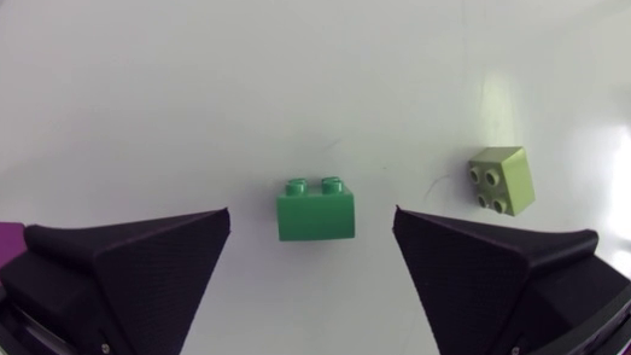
<question>how far is it pixel (427, 45) to pixel (468, 62)
Give it in millimeters. Roughly is fine.</question>
<answer>~29 mm</answer>
<question>What's the distance from my viewpoint to pixel (468, 62)? Give it in millimeters. Roughly is fine.</question>
<answer>~135 mm</answer>
<question>Could you estimate how far the green duplo brick at pixel (315, 210) is from the camera? Give it in millimeters. Roughly is fine.</question>
<answer>~110 mm</answer>
